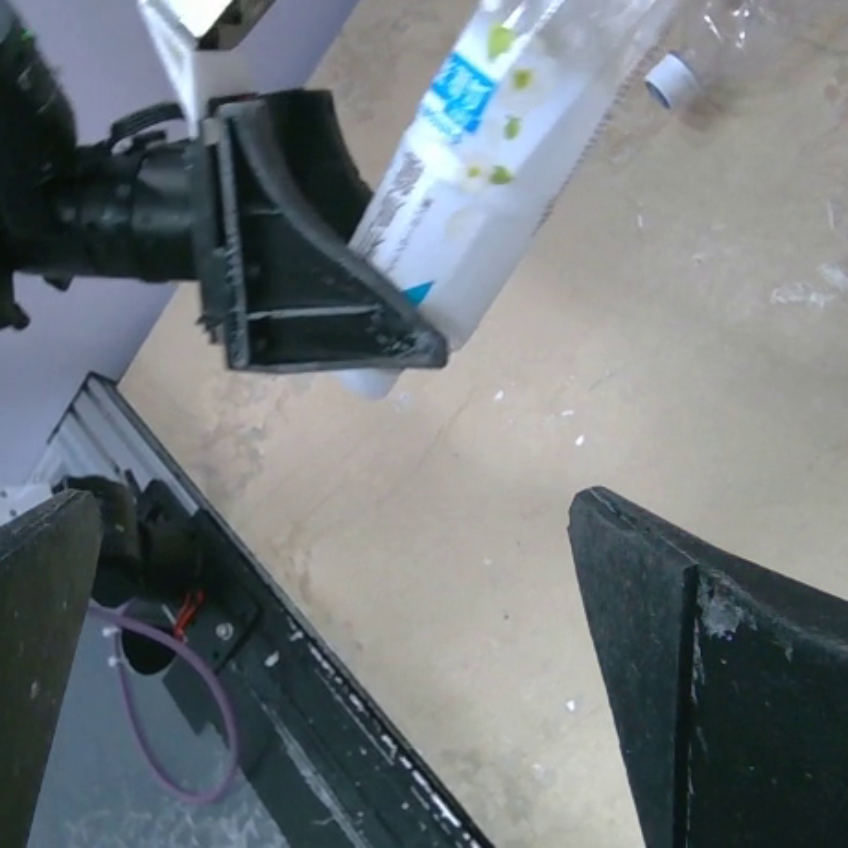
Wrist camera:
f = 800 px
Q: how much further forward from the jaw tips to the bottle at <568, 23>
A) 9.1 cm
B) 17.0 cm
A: B)
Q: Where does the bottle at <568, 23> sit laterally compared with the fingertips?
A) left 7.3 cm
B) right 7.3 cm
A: B)
